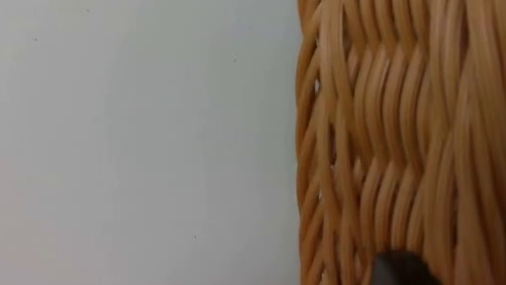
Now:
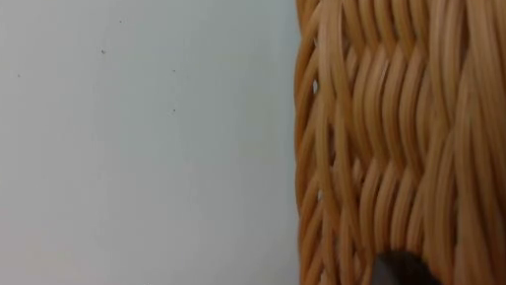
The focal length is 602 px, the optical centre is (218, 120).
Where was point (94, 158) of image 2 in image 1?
[147, 100]
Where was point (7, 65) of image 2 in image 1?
out of view
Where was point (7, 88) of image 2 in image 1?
[68, 20]
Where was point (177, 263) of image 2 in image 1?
[220, 214]
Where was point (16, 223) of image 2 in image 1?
[67, 157]
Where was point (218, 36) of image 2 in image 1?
out of view
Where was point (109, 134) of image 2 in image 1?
[164, 77]
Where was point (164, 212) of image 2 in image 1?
[211, 161]
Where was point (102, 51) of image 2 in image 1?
out of view
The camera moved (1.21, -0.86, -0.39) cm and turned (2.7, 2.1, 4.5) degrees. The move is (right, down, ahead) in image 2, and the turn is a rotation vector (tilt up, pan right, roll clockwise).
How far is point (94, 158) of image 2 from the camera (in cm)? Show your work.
In image 1: (147, 100)
Lens distortion: small
With the camera's turn undone = (147, 100) rotated by (-2.7, -2.1, -4.5) degrees = (124, 135)
Disparity in x = 124 − 94 = 30 px
Pixels from centre = 124 − 218 = -94 px
Depth = (focal length × move right − pixels from centre × move ahead) / disparity = (602 × 1.21 − (-94) × (-0.39)) / 30 = (728.42 − 36.66) / 30 = 691.76 / 30 = 23.1 cm
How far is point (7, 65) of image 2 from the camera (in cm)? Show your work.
In image 1: out of view, so can't triangulate
Depth by eye ≈ 20.8 cm
